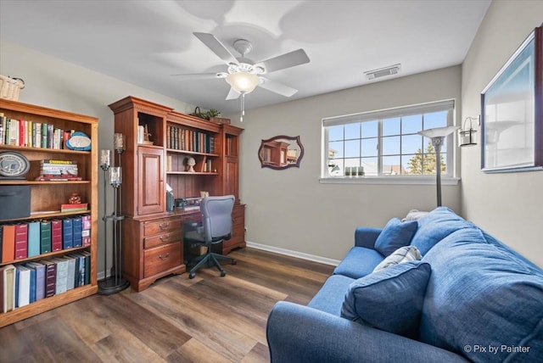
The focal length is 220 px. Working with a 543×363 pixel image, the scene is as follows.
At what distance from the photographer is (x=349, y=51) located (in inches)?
83.7

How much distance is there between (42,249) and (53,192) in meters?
0.60

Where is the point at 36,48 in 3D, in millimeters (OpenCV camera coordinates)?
(-2276, -1288, 2145)

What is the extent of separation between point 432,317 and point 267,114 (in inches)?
133

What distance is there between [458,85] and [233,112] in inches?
126

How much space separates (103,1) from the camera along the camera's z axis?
61.3 inches

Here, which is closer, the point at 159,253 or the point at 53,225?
the point at 53,225

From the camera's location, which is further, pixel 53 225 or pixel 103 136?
pixel 103 136

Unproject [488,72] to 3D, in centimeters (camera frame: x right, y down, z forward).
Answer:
(153, -77, 156)

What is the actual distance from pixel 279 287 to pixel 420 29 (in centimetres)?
276

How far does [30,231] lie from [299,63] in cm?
268

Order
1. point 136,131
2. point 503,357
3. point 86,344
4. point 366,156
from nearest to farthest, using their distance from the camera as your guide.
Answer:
point 503,357 < point 86,344 < point 136,131 < point 366,156

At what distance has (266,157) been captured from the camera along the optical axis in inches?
147

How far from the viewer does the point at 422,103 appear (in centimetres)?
257

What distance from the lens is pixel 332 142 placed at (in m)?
3.26

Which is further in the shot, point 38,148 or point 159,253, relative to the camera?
point 159,253

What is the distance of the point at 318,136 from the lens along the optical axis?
323cm

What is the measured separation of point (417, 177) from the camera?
261 centimetres

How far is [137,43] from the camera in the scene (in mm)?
2033

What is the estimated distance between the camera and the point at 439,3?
1553mm

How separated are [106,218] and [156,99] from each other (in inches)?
70.8

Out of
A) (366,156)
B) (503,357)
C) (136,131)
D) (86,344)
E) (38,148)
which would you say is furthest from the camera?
(366,156)

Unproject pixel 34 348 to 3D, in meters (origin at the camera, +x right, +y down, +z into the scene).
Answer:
(-1.68, 1.18, 1.57)
